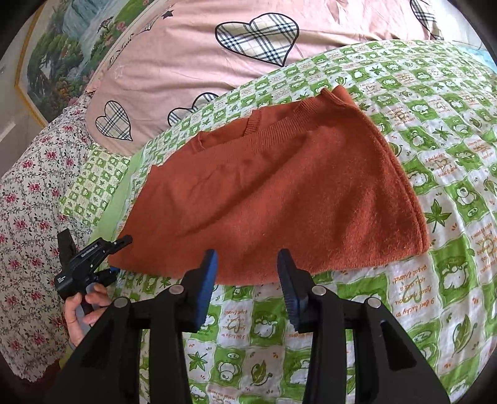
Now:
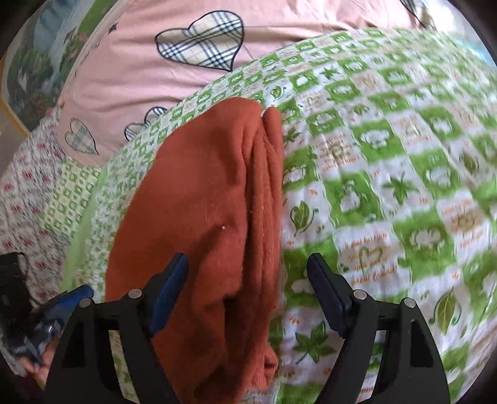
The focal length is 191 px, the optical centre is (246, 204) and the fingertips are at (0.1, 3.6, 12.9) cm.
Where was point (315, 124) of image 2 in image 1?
[379, 101]
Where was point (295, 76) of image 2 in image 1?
[352, 71]
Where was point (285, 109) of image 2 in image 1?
[351, 92]
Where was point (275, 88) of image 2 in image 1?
[338, 78]
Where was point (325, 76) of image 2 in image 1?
[374, 73]
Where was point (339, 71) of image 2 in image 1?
[383, 69]
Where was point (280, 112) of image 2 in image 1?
[348, 94]
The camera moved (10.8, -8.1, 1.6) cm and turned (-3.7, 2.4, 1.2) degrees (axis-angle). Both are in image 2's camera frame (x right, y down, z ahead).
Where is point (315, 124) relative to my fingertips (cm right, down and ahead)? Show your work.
Same point in image 1: (379, 101)
Lens distortion: too large to triangulate
Depth ≈ 17.6 cm
Right of the camera ≈ 7.1 cm
Down from the camera ≈ -8.2 cm
Offset = (right, down, depth) − fingertips = (7.1, -8.2, 17.6) − (0.1, 3.6, 12.9) = (7.0, -11.8, 4.7) cm
Between the fingers? no
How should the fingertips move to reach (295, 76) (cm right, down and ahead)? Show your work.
Same point in image 1: (352, 71)
Lens distortion: too large to triangulate
Depth ≈ 22.5 cm
Right of the camera ≈ 7.1 cm
Down from the camera ≈ -18.5 cm
Offset = (right, down, depth) − fingertips = (7.1, -18.5, 22.5) − (0.1, 3.6, 12.9) = (7.0, -22.1, 9.6) cm
Between the fingers? no
